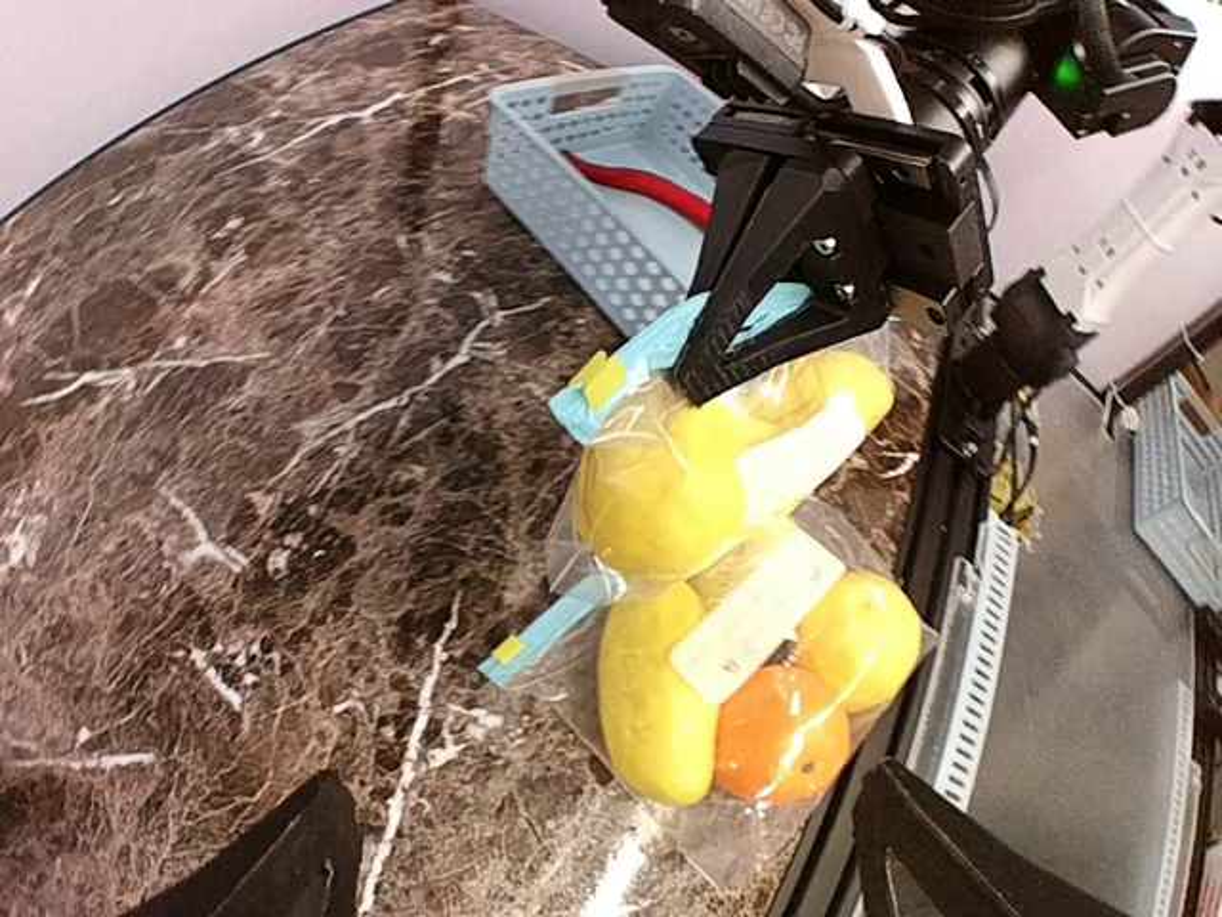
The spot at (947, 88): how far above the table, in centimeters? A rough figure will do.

28 cm.

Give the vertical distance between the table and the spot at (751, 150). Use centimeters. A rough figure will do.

24 cm.

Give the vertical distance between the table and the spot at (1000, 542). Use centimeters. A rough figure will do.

0 cm.

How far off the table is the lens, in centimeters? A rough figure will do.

34 cm.

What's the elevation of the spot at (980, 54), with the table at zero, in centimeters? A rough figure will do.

30 cm.

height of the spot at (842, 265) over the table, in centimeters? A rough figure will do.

23 cm.

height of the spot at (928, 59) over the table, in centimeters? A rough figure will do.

28 cm.

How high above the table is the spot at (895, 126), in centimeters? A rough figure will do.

27 cm.

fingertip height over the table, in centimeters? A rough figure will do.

23 cm.

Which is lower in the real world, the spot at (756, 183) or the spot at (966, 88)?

The spot at (756, 183).

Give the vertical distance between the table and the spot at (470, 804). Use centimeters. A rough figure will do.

0 cm.

